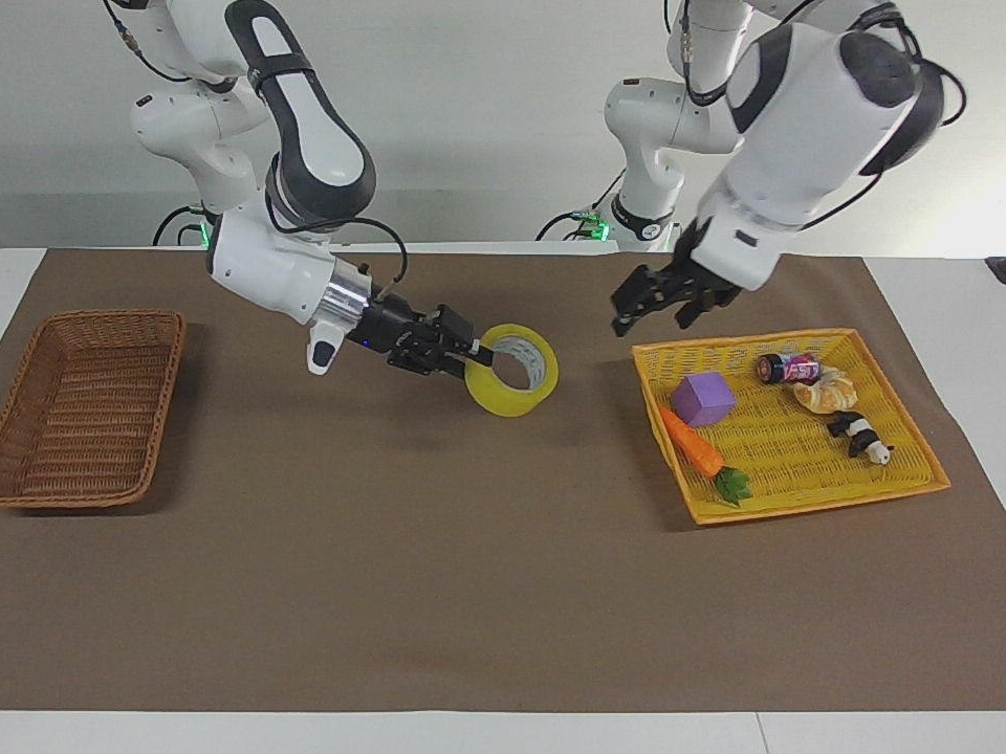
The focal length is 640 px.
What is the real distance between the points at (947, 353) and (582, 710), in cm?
92.1
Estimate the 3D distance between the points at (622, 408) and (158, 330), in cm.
77.6
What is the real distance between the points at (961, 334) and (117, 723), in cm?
147.2
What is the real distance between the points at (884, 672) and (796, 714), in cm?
14.0
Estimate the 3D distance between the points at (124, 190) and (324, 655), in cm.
155.1
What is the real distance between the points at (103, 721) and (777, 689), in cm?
82.5
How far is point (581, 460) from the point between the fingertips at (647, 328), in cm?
30.0
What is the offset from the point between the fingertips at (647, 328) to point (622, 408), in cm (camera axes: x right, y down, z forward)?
5.7, 10.9, 28.8
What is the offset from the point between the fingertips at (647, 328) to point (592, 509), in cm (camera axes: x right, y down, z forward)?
-1.8, 25.1, 18.6
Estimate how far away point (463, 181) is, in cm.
186.5
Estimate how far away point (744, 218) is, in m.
0.567
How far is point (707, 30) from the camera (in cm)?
97.3
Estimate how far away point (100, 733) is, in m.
0.763
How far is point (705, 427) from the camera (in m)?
1.000
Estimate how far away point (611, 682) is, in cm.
80.5
